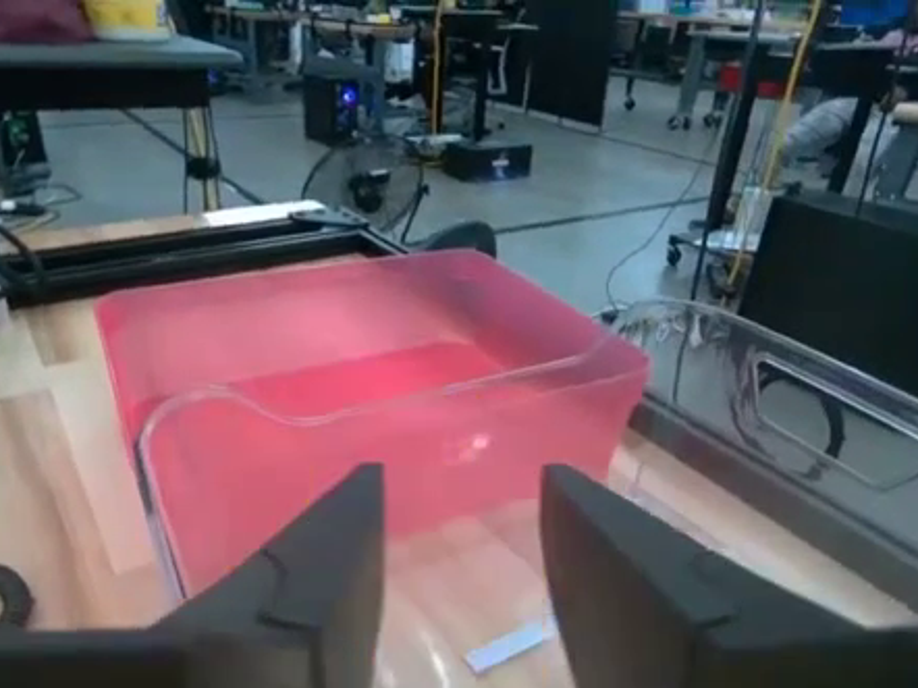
**Tell me the sideways offset of the pink bin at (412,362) relative to the end effector. (in mm)**
left by 6 mm

**How far forward, along the gripper's axis, is the pink bin from the tips of the jaws in mm?**
about 343 mm

